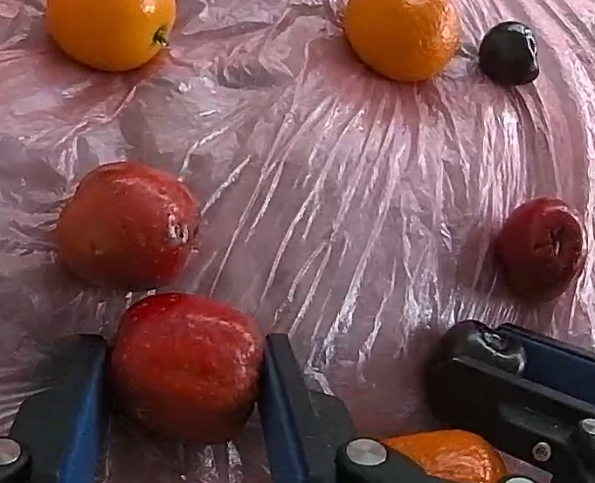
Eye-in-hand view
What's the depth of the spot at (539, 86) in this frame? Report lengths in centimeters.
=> It's 21.8 cm away.
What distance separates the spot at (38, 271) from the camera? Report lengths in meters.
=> Close to 0.110 m.
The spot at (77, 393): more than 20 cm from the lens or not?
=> no
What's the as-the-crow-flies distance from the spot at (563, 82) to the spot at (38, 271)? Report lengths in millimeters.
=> Close to 234 mm.
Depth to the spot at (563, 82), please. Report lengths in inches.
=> Depth: 8.9 in.
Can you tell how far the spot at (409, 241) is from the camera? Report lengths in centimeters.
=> Close to 15.6 cm.
